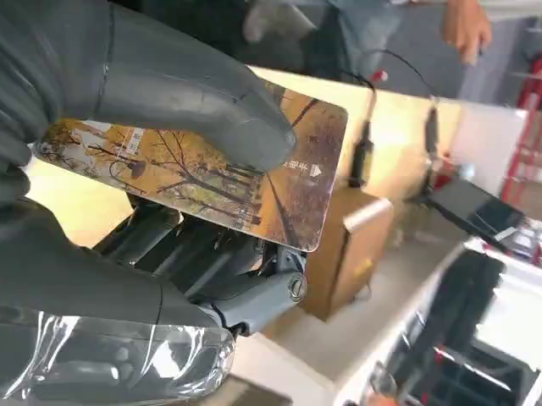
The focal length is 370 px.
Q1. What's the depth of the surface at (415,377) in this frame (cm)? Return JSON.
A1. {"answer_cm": 66.6}

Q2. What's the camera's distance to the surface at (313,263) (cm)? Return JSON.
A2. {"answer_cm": 67.2}

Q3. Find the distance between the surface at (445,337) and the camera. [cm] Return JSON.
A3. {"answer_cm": 74.3}

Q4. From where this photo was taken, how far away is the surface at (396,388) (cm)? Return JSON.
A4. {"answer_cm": 62.3}

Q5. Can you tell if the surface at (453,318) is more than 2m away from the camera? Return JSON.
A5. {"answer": false}

